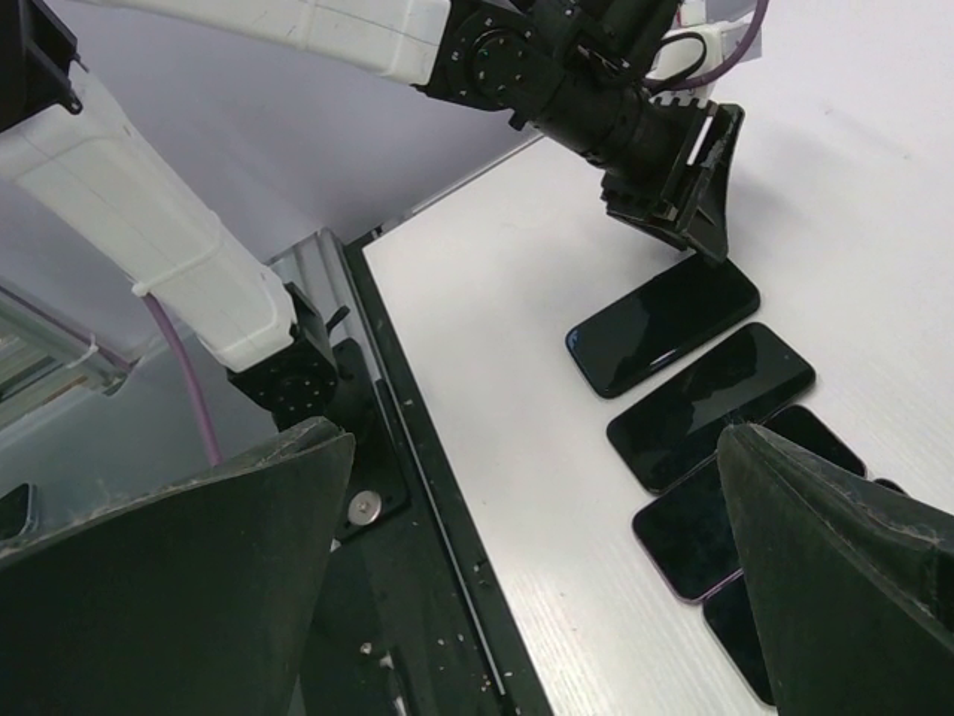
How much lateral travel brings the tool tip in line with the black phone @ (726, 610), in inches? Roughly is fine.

My estimate is 4 in right.

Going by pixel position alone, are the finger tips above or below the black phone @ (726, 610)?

In the picture, the finger tips are above the black phone @ (726, 610).

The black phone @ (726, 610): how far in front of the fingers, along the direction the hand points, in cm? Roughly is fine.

5 cm more.

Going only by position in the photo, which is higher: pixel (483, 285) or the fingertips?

Pixel (483, 285) is higher in the photo.

